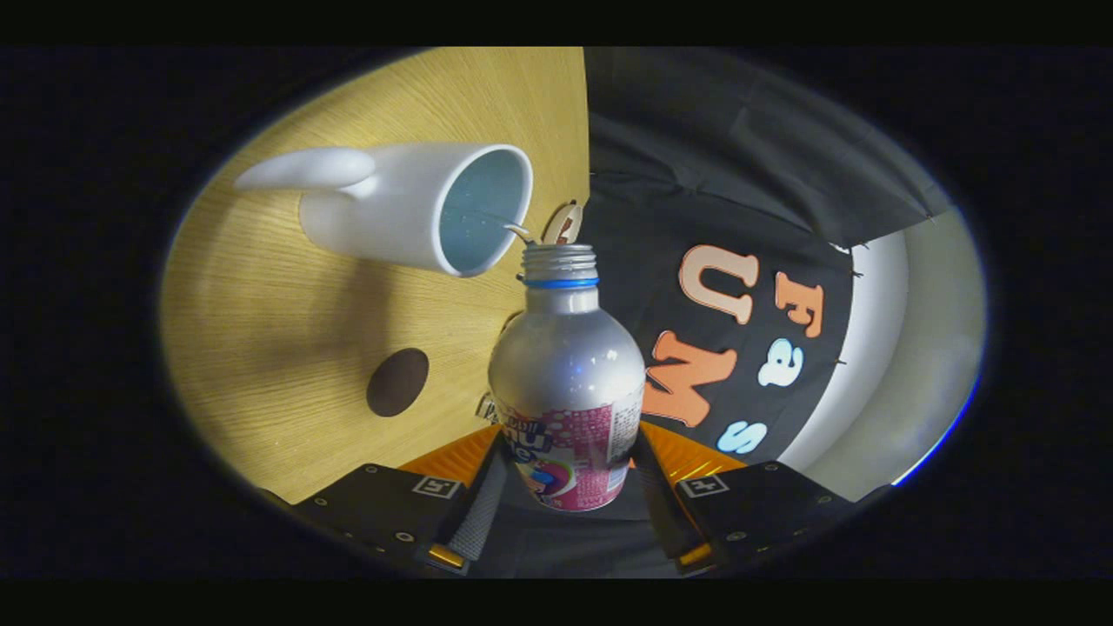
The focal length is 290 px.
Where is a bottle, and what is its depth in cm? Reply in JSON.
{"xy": [565, 382], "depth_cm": 9.1}
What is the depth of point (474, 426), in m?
0.714
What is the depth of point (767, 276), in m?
0.855
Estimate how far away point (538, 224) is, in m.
0.588
